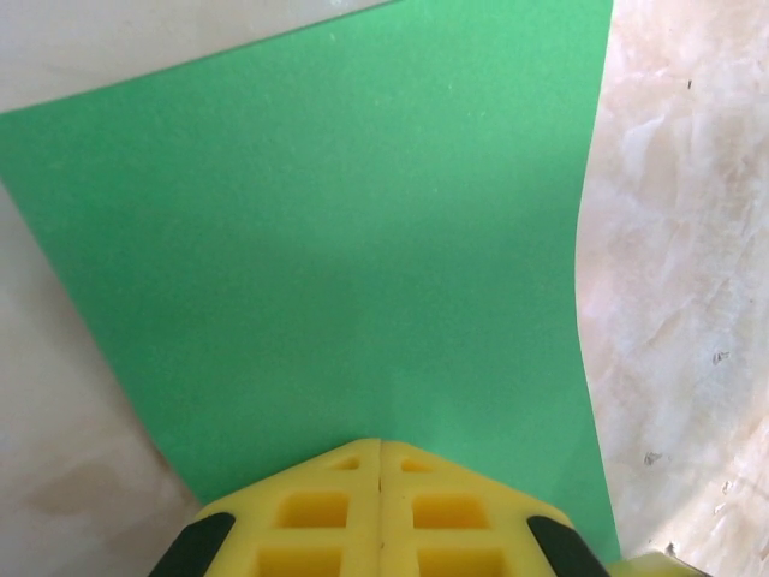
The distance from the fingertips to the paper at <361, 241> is 45 mm.
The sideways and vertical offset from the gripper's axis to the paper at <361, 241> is 4 mm left and 43 mm up.
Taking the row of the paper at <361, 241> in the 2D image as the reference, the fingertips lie below it.
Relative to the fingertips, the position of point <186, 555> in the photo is lower.
